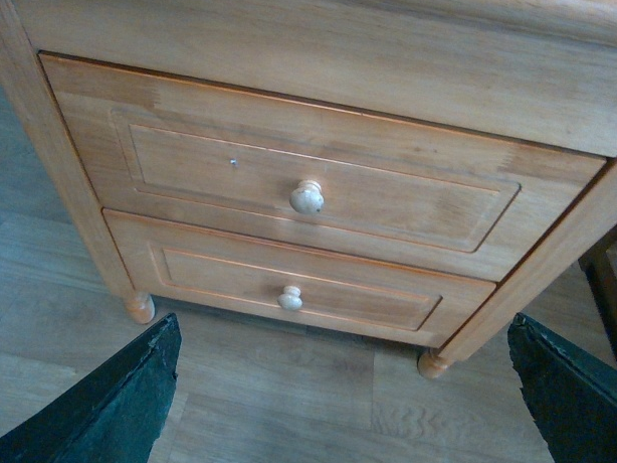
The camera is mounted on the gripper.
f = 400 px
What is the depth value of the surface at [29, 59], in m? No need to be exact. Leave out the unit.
0.25
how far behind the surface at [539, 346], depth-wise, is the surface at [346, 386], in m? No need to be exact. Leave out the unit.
0.46
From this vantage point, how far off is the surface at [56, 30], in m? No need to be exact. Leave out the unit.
0.24
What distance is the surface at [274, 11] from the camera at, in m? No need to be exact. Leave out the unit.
0.21
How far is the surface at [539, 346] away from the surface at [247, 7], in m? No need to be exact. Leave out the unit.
0.21
